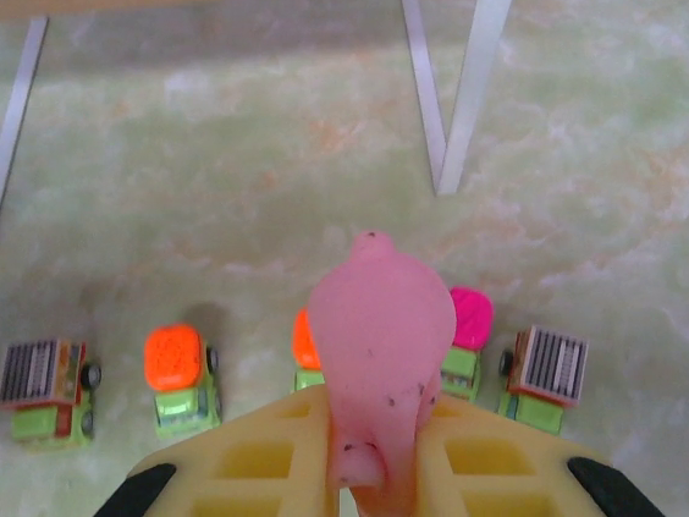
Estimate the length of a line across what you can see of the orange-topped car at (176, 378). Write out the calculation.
Actual span ~ 3.3 cm
Edges: (149, 384), (215, 372)
Span in pixels = sqrt((215 - 149)**2 + (384 - 372)**2) = 67 px
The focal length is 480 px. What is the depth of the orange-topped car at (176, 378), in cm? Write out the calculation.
Depth = focal length * actual span / span in pixels = 480 * 3.3 / 67 = 23.6 cm
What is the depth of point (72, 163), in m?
0.307
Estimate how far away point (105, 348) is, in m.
0.255
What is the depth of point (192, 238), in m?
0.281
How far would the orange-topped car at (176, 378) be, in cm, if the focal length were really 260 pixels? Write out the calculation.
Depth = focal length * actual span / span in pixels = 260 * 3.3 / 67 = 12.8 cm
